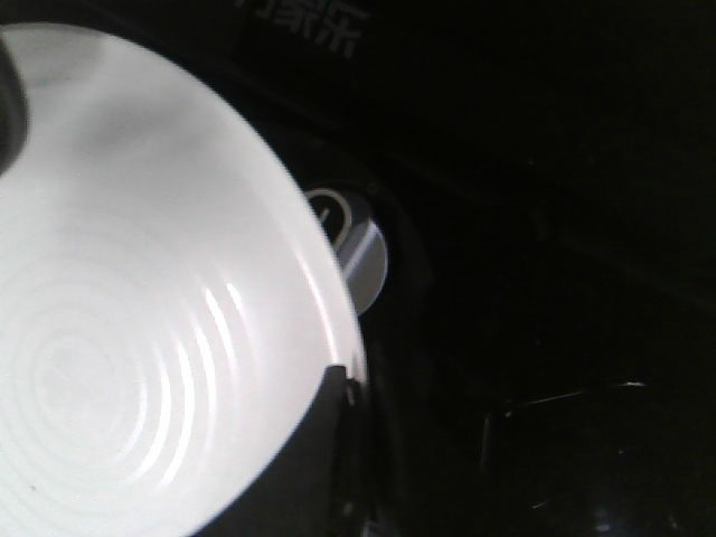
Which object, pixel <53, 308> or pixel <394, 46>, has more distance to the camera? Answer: pixel <394, 46>
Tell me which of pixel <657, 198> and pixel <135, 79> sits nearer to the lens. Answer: pixel <135, 79>
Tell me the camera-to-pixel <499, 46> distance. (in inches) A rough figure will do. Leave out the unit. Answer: 6
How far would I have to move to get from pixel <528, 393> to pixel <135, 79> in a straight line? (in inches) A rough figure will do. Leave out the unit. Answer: 5
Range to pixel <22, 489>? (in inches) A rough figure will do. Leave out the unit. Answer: 6
